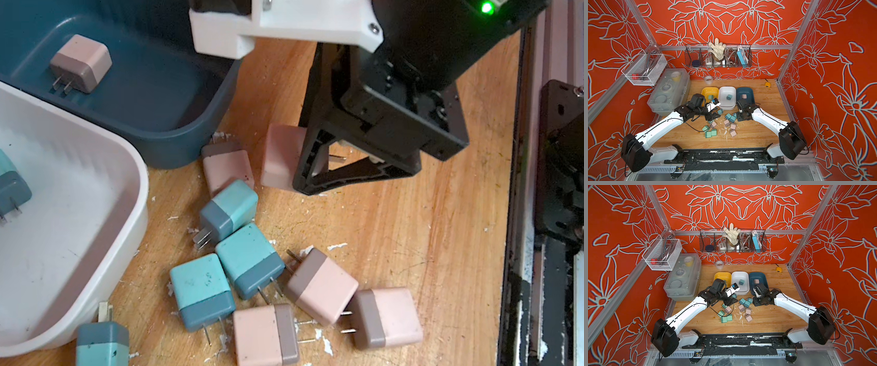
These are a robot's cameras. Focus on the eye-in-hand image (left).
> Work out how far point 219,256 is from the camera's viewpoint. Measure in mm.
Roughly 270 mm from the viewpoint.
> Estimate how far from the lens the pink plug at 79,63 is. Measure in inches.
Close to 13.1 in.
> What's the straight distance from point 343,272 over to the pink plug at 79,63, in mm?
It's about 311 mm.
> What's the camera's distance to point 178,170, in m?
Estimated at 0.328 m.
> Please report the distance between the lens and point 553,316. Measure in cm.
About 33.0 cm from the camera.
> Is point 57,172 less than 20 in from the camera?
yep
